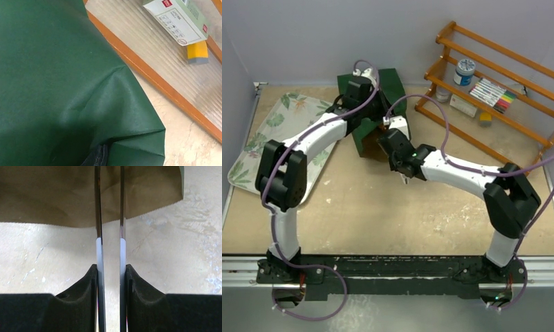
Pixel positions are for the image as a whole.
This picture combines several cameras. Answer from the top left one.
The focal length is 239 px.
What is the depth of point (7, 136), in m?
0.138
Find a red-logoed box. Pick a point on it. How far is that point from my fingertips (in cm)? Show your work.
Where the fingertips would meet: at (108, 148), depth ≈ 14.8 cm
Red-logoed box: at (174, 9), depth ≈ 36.3 cm
Ahead = object depth − fingertip depth = 36.3 − 14.8 = 21.5 cm
Right of the fingertips ≈ 9.1 cm
Down from the fingertips ≈ -17.8 cm
Total distance = √(ahead² + right² + down²) = √(21.5² + 9.1² + (-17.8)²) = 29.4 cm
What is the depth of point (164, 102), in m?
0.437
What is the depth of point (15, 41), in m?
0.134
